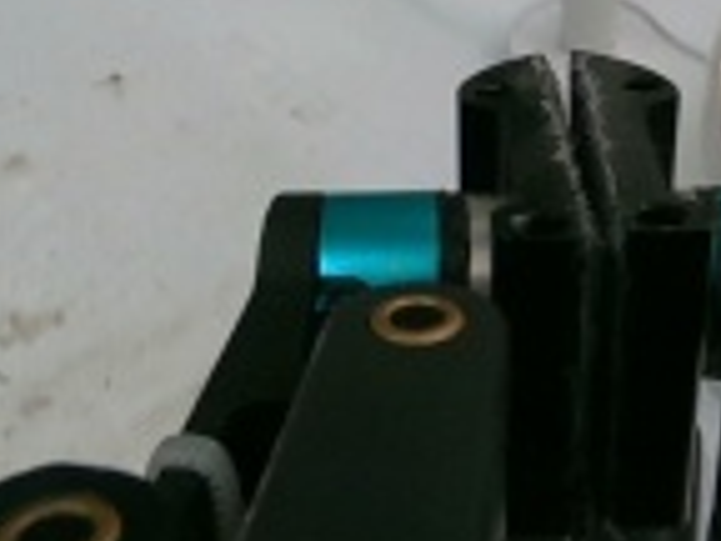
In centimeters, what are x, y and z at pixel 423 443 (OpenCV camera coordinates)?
(0.4, 1.0, 6.3)

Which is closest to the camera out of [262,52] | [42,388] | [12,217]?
[42,388]

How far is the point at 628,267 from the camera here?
8.5 cm

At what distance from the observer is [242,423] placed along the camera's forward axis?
0.259ft

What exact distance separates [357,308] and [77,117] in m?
0.35

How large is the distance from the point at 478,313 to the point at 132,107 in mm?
351

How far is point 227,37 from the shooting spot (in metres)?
0.43

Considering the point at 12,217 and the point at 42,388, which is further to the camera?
the point at 12,217

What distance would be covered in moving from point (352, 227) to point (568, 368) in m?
0.02

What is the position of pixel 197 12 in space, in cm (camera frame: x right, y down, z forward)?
(-6.5, -10.5, 44.5)

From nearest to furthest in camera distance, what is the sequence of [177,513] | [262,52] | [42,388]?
[177,513] → [42,388] → [262,52]

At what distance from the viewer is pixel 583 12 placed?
370 mm

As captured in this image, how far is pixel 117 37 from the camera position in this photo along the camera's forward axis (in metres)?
0.44

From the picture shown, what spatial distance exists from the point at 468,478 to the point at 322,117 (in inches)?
13.45

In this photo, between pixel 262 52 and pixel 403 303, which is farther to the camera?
pixel 262 52

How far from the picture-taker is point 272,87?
0.41m

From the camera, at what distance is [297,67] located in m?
0.41

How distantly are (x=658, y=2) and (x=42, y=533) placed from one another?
40.3cm

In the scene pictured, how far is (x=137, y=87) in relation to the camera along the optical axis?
16.39 inches

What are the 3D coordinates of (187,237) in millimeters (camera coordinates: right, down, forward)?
(-55, -11, 363)

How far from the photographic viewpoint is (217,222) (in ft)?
1.20

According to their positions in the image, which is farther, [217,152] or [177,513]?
[217,152]

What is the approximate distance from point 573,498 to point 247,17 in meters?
0.37
